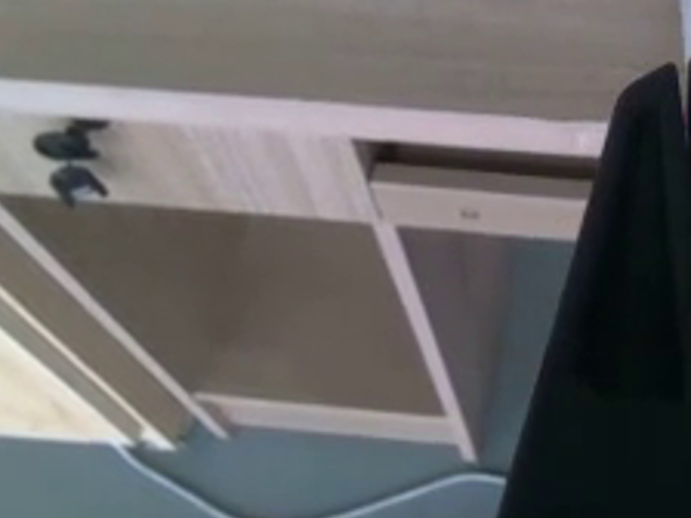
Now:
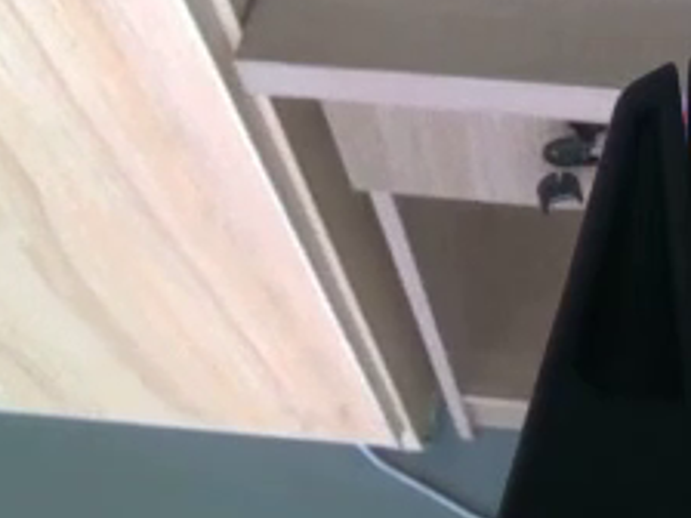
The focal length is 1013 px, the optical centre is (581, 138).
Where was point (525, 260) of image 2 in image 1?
[277, 260]
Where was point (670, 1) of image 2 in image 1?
out of view
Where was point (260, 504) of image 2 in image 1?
[16, 505]
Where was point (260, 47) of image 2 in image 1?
out of view
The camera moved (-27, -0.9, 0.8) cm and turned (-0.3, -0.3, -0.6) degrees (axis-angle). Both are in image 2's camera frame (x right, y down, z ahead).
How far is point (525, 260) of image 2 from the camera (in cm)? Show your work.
Same point in image 1: (277, 260)
Lens distortion: small
Without the rotation = (277, 260) rotated by (0.3, 0.3, 0.6) degrees = (282, 251)
Parallax in x = 282 - 525 = -243 px
Pixels from centre = 282 - 581 = -299 px
Depth = (focal length * move right - pixels from centre * move ahead) / parallax = (1013 * (-27) - (-299) * 0.8) / (-243) = (-27351 - (-239.2)) / (-243) = -27111.8 / (-243) = 111.6 cm
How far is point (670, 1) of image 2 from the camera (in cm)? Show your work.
Same point in image 1: out of view, so can't triangulate
Depth ~ 52.3 cm
